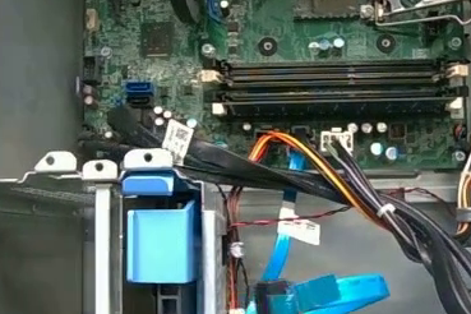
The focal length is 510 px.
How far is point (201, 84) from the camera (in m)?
0.33
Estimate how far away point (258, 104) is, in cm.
29.7
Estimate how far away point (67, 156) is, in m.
0.18
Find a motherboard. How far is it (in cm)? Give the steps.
Position in the image: (240, 23)
Endpoints: (86, 28), (465, 37)
Apparent size = sqrt((465 - 86)**2 + (37 - 28)**2) = 379 px
Real size ~ 24.2 cm
Distance = focal length * real size / apparent size = 510 * 24.2 / 379 = 32.6 cm
